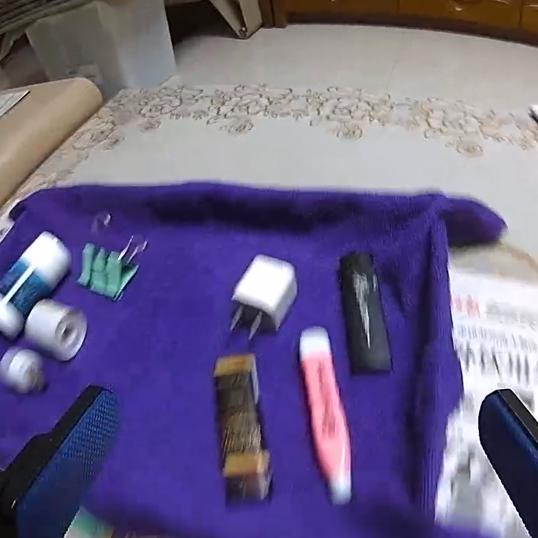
Ignore everything else; how wide is the small white adapter?
Answer:
3.1 cm
Can you tell me which is farther away, the pink pen or the black bar?
Answer:
the black bar
What's the 3D distance the white tape roll at (57, 329) to the blue label at (27, 285)?
Answer:
5.3 cm
Is the gold-black battery or the small white adapter the nearer one?
Answer:
the gold-black battery
